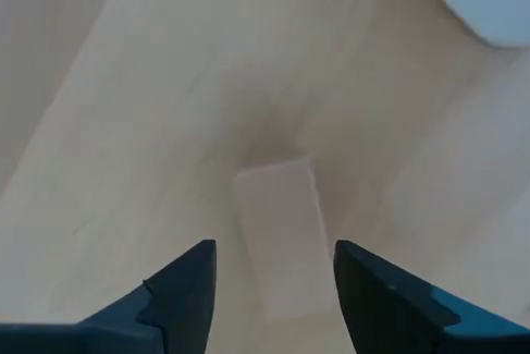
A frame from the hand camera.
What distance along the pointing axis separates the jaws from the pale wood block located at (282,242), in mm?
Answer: 34 millimetres
